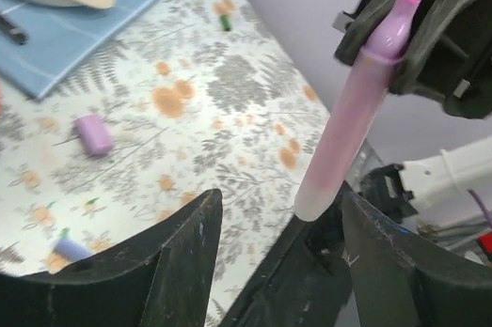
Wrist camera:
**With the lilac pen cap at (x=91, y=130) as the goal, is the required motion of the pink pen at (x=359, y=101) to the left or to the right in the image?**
left

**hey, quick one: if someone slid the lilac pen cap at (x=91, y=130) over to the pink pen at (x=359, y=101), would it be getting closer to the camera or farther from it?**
closer

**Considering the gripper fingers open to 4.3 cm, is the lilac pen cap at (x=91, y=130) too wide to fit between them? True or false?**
false

